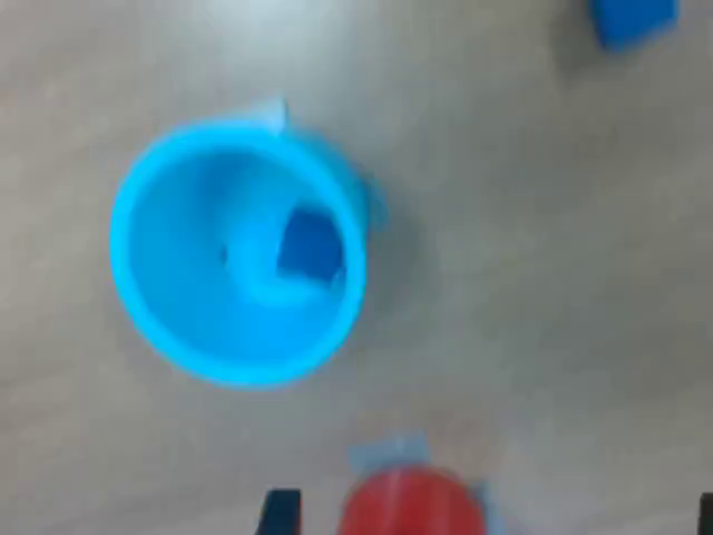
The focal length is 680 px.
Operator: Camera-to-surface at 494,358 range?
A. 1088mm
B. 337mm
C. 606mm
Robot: B. 337mm
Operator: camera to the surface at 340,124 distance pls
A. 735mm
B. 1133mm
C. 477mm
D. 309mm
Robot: D. 309mm
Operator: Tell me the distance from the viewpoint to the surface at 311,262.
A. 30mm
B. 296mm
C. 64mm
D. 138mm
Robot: B. 296mm
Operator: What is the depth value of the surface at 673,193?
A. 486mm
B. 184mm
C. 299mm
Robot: C. 299mm
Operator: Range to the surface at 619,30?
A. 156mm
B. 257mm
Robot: B. 257mm
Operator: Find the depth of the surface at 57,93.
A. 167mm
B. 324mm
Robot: B. 324mm
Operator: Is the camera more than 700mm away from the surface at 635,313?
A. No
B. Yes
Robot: A. No
